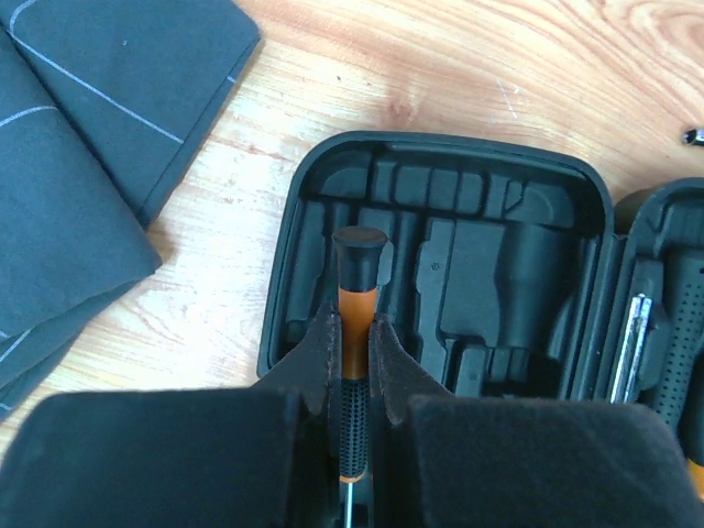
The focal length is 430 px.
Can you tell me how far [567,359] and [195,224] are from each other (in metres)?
0.184

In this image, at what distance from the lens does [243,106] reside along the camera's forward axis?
0.193 metres

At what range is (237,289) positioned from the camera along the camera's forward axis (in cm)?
20.5

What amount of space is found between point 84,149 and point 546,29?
213mm

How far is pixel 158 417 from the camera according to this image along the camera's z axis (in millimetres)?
33

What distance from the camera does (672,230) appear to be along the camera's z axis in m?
0.217

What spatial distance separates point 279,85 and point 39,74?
0.095 metres

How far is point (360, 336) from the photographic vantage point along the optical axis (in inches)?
4.71

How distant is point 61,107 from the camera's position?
0.172 meters

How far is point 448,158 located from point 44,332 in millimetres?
185

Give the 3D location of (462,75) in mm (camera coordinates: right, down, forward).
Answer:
(49, -91, 201)

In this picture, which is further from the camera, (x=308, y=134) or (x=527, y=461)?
(x=308, y=134)

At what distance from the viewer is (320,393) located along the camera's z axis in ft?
0.256

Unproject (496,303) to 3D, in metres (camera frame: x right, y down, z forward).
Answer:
(0.066, 0.017, 0.205)

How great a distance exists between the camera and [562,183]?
195mm

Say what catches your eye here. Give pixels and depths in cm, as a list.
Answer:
- screwdriver (360, 275): 12.1 cm
- open tool case (462, 264): 19.8 cm

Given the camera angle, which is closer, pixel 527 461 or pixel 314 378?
pixel 527 461

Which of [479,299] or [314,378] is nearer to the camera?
[314,378]
